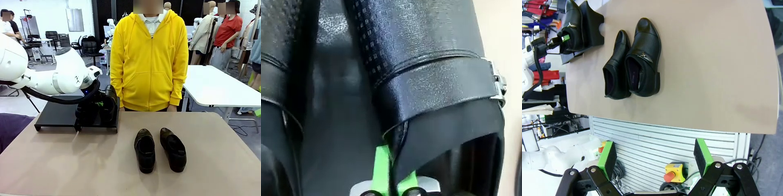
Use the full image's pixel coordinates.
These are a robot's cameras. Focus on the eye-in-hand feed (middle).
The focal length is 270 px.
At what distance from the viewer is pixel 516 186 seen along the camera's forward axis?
0.342 metres

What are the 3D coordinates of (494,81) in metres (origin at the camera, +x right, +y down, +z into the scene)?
(0.049, -0.008, 0.122)

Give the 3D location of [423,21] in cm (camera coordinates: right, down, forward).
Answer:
(1.4, -3.4, 11.7)

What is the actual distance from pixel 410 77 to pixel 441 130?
0.087ft

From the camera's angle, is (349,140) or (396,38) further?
(349,140)

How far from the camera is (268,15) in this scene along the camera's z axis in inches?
5.11

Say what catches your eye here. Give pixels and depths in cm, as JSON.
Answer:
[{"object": "stand", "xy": [336, 62], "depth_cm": 20.8}]

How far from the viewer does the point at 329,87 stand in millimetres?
211

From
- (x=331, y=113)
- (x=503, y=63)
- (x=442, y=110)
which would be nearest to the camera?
(x=442, y=110)

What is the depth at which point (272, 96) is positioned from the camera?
0.405 ft

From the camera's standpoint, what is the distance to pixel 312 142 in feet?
0.708

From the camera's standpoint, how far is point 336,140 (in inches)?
8.71

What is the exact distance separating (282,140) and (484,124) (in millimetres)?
93

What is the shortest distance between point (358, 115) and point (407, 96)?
0.371 ft

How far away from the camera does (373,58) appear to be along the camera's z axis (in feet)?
0.415

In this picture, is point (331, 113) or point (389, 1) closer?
point (389, 1)

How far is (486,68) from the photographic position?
0.392 feet

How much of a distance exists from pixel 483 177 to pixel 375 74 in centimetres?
7.7
